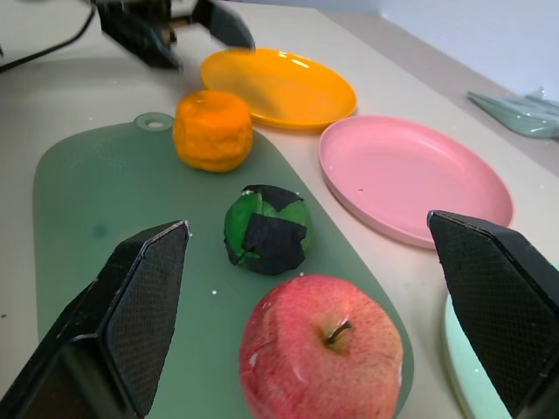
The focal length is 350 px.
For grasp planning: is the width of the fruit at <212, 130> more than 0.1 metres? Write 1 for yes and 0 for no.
0
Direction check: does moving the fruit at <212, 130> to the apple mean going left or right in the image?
right
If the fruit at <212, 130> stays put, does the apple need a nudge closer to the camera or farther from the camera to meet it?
farther
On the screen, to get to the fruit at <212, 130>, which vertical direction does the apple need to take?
up
